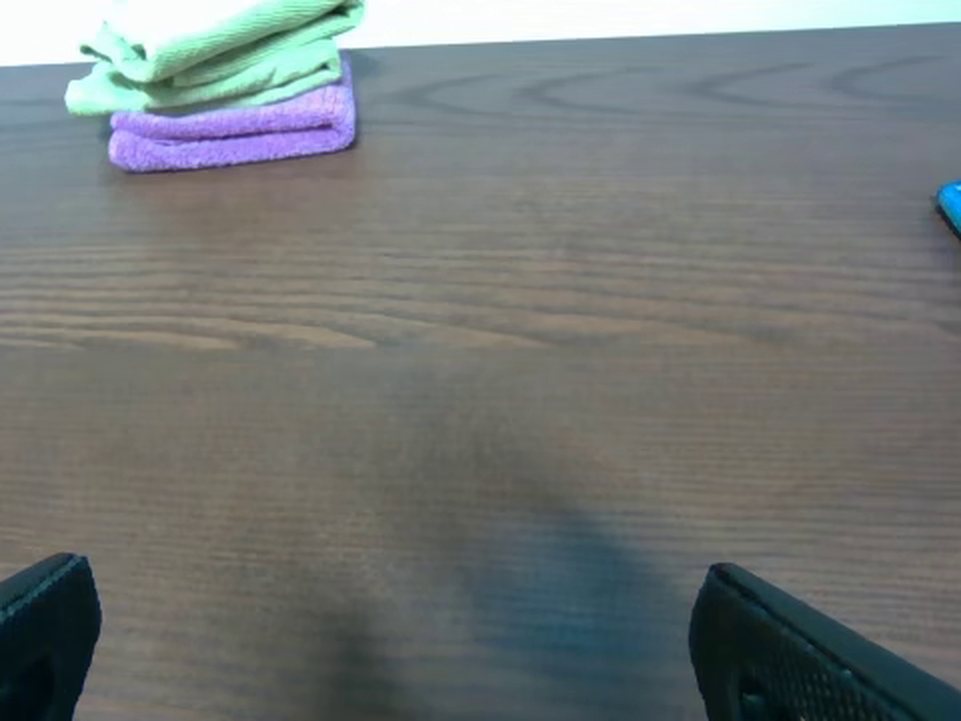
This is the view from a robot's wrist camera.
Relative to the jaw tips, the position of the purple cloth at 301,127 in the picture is higher.
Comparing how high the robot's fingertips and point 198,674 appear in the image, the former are higher.
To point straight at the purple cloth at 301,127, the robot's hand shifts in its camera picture up.
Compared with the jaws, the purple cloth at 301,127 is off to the left.
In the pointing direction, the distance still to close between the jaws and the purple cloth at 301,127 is 35.6cm.
